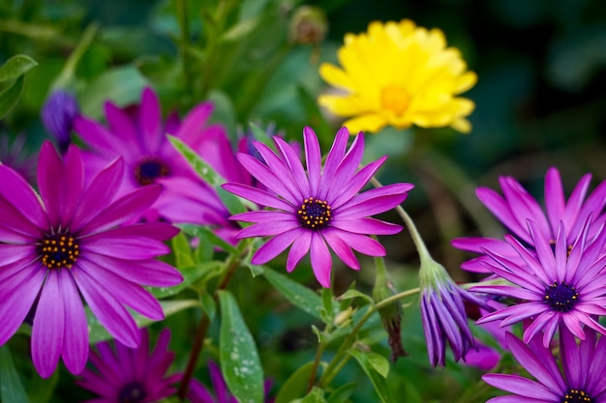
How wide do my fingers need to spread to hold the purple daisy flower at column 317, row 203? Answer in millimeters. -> Approx. 54 millimeters
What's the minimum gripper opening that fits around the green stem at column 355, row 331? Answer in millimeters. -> Approx. 2 millimeters
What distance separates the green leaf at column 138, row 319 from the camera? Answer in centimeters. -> Approx. 40.4 centimeters
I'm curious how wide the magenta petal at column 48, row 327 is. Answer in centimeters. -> Approx. 0.9 centimeters
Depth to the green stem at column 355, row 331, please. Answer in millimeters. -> Approx. 375 millimeters
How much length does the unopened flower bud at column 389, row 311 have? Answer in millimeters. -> Approx. 30 millimeters
